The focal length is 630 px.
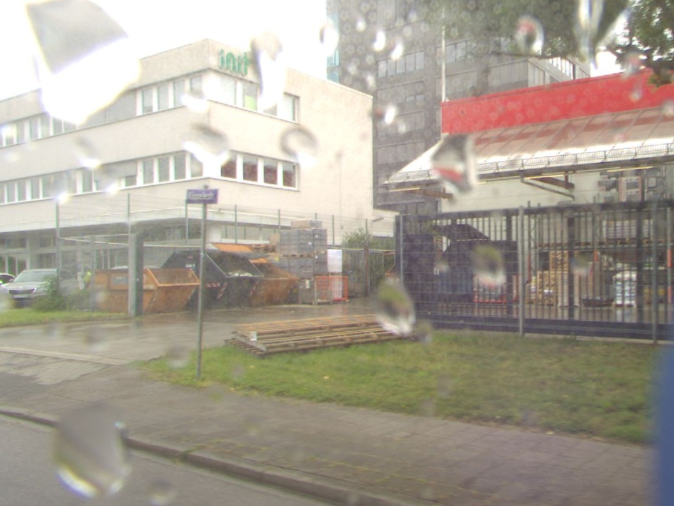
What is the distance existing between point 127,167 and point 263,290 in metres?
15.8

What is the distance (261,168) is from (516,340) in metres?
25.7

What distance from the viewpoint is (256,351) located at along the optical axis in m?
10.6

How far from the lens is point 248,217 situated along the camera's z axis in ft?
109

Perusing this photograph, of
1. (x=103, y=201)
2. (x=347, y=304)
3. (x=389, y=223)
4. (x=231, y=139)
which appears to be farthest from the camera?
(x=389, y=223)

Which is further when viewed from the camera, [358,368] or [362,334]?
[362,334]

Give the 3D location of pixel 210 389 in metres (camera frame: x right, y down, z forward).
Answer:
(-1.65, 1.77, 8.79)

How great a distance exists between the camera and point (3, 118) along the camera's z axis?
46.5 m

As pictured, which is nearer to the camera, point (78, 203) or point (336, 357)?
point (336, 357)

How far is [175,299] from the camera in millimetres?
22463

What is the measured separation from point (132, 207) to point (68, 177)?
288 inches

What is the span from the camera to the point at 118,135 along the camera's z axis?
37.5 m

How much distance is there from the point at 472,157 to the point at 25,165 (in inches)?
1193

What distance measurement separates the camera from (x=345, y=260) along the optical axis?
30940 millimetres

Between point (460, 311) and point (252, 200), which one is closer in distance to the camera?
point (460, 311)

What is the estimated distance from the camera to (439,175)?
78.3 ft

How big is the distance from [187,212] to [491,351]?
74.6ft

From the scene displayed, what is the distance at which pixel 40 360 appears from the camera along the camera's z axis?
12105 millimetres

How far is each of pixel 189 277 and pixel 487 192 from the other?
43.5ft

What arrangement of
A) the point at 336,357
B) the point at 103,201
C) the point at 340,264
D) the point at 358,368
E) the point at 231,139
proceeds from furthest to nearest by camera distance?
1. the point at 103,201
2. the point at 231,139
3. the point at 340,264
4. the point at 336,357
5. the point at 358,368

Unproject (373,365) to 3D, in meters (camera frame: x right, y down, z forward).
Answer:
(0.58, 1.63, 9.46)

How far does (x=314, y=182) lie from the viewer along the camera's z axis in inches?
1476

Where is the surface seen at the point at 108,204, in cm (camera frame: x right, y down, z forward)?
(-1255, -257, 3810)
